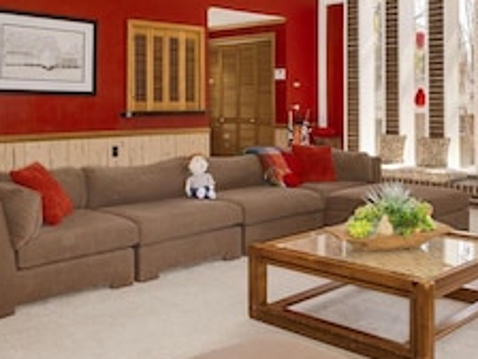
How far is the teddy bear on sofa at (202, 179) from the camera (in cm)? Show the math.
Endpoints: (200, 154), (200, 199)
Real span ≈ 35.8 cm
Span in pixels = 199 − 154 = 45 px
Focal length ≈ 650 px
Distance = focal length × real span ÷ span in pixels = 650 × 35.8 ÷ 45 = 517.1 cm
